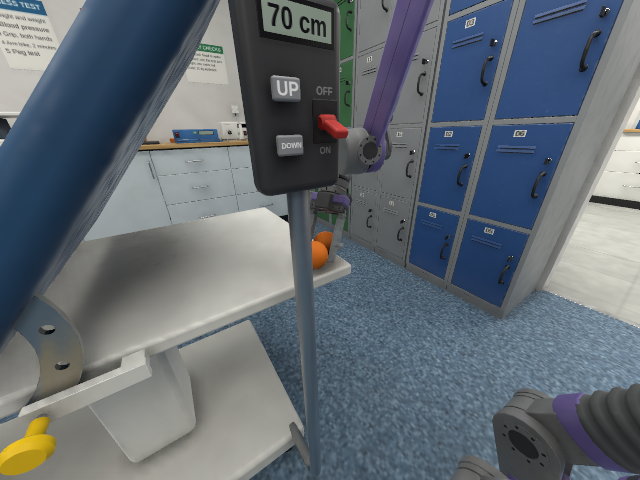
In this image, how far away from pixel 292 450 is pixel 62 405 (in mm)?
681

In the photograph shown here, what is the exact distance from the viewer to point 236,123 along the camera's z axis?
2.154 meters

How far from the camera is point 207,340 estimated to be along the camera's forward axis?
0.981 metres

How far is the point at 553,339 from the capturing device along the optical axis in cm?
107.4

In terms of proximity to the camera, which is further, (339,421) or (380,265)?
(380,265)

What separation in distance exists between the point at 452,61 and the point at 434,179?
54.1 centimetres

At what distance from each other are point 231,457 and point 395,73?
37.21 inches

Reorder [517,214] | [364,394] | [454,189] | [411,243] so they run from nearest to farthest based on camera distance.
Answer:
[364,394], [517,214], [454,189], [411,243]

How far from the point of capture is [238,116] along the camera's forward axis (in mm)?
2423

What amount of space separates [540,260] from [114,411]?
5.868ft

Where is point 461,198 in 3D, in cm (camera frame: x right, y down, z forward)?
(73.7, -21.6, 119.4)

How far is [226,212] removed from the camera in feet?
6.937

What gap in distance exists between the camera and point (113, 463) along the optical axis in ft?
2.030

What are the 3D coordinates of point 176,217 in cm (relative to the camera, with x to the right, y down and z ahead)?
(-119.4, -18.7, 190.8)

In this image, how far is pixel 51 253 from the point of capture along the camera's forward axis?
0.754 ft

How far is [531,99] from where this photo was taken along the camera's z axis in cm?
88.5

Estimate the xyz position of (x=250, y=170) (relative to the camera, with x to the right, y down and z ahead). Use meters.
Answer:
(-0.637, -0.637, 2.101)

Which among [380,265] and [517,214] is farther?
[380,265]

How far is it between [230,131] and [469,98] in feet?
6.256

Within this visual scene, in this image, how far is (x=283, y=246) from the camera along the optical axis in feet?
2.019

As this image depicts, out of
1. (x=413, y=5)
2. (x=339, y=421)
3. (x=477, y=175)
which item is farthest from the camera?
(x=477, y=175)

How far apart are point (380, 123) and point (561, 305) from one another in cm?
163.3

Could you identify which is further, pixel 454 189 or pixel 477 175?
pixel 454 189
